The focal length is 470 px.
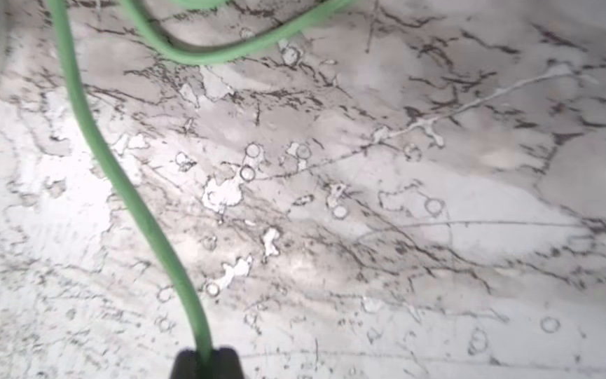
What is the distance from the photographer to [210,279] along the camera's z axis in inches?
7.06

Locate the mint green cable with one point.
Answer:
[108, 160]

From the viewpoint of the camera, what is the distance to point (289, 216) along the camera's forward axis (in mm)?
168

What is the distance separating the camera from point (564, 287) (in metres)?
0.175

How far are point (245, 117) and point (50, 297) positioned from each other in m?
0.113

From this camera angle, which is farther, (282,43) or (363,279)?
(363,279)

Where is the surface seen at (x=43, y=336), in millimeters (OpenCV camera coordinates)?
(-112, 59, 195)

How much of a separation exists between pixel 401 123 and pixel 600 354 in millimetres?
98

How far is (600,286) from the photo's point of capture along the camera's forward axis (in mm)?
174

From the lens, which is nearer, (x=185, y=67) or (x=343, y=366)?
(x=185, y=67)

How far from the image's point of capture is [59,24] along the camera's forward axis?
12.4cm

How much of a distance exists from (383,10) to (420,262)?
79mm

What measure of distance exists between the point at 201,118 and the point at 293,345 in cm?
8.9

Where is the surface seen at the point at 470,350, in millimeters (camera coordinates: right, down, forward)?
(54, 49, 187)

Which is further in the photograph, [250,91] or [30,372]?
[30,372]

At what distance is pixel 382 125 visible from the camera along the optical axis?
15.4 cm

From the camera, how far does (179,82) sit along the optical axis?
14.9cm

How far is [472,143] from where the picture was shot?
0.510 ft
